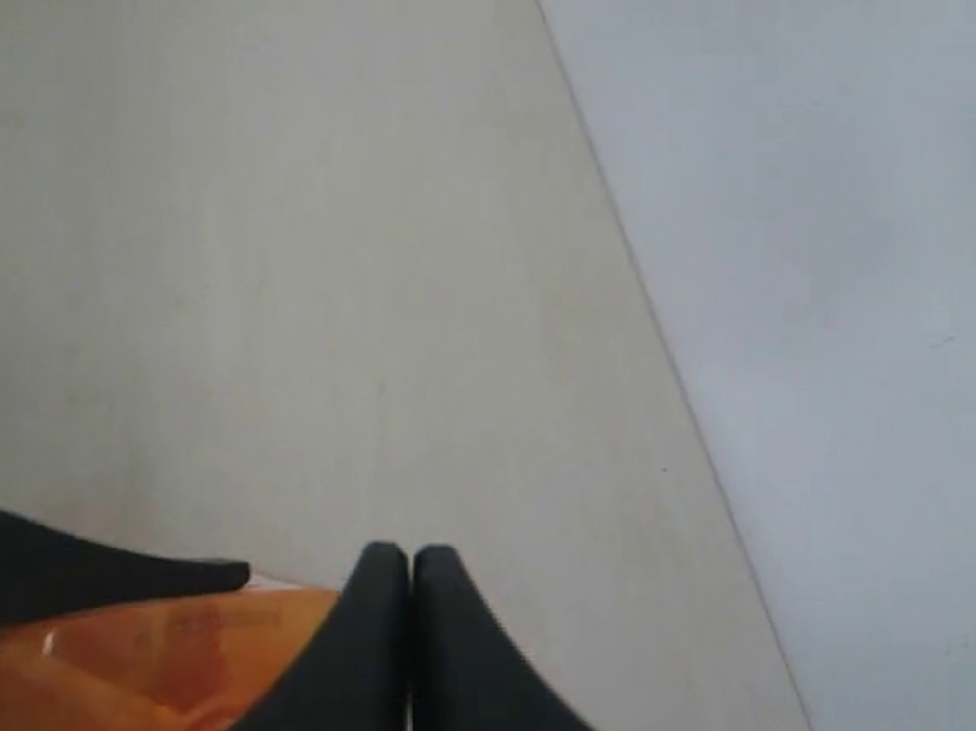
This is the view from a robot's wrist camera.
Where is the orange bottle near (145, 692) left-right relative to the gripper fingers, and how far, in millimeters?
Left: 52 millimeters
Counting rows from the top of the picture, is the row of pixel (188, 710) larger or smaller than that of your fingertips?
Larger
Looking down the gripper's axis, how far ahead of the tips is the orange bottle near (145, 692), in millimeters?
~32 millimeters
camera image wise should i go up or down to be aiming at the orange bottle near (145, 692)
Down
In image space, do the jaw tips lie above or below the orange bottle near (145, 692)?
Above
